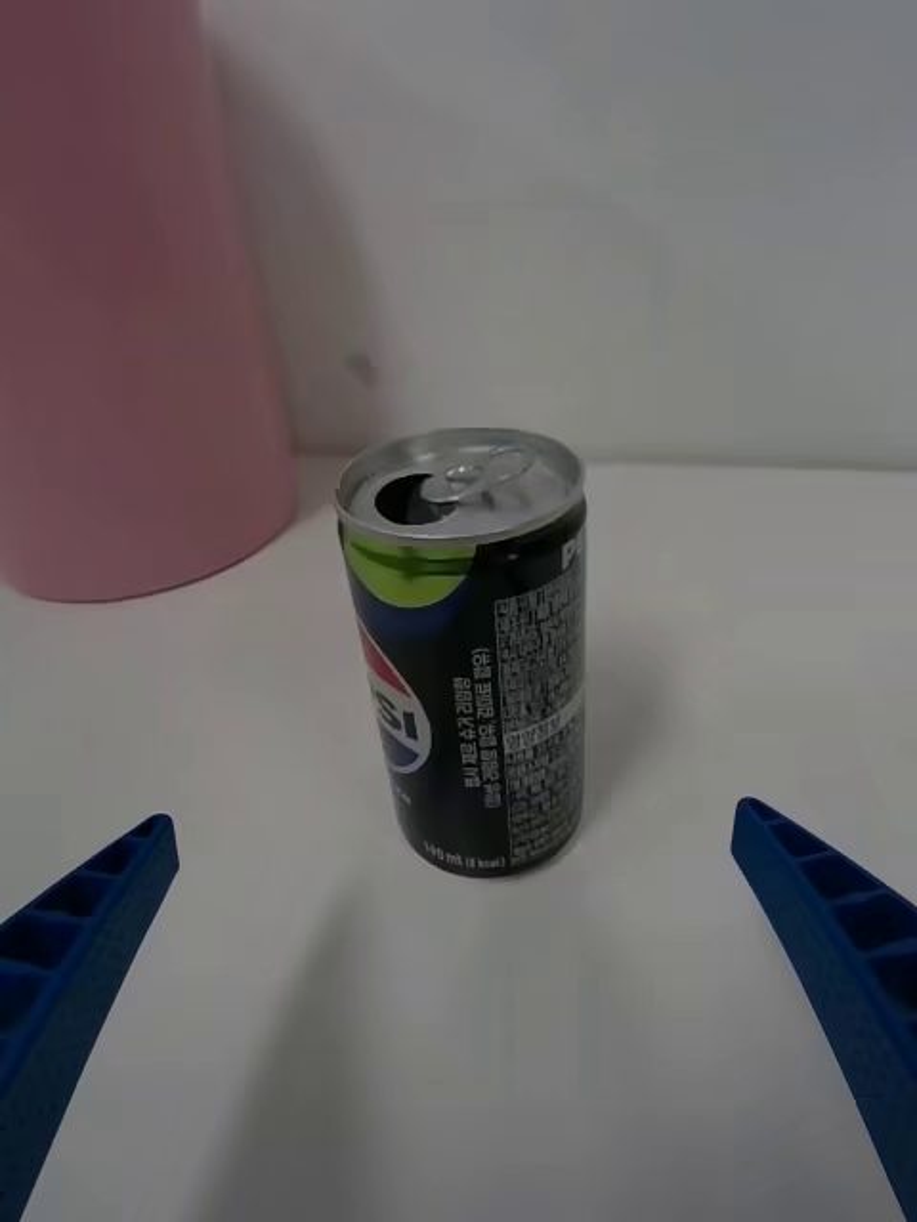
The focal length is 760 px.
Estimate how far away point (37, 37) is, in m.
0.220
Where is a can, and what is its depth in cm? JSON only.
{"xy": [469, 583], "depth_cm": 14.0}
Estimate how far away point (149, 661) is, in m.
0.285
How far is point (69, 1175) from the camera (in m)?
0.147
